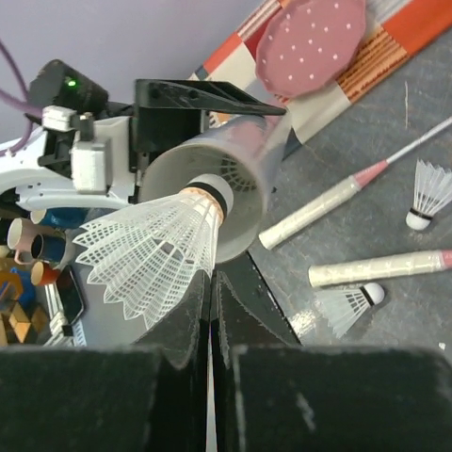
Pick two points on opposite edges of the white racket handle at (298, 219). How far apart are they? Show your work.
Real span ≈ 16.3 cm
Edges: (262, 243), (357, 182)
Span in the image = √((357 − 262)² + (243 − 182)²) = 113 px
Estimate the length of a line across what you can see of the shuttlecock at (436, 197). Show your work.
Real span ≈ 7.5 cm
Edges: (427, 226), (446, 169)
Span in the image = √((446 − 427)² + (226 − 169)²) = 60 px
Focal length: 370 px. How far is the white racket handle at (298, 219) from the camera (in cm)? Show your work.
Distance = focal length × real span / span in the image = 370 × 16.3 / 113 = 53.4 cm
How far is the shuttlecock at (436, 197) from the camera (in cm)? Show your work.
Distance = focal length × real span / span in the image = 370 × 7.5 / 60 = 46.2 cm
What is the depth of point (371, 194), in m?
0.497
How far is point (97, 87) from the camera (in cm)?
36.5
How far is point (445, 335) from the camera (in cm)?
41.0
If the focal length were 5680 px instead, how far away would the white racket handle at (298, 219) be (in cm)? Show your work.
Distance = focal length × real span / span in the image = 5680 × 16.3 / 113 = 819.3 cm
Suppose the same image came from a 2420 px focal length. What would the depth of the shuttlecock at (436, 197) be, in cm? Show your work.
Distance = focal length × real span / span in the image = 2420 × 7.5 / 60 = 302.5 cm
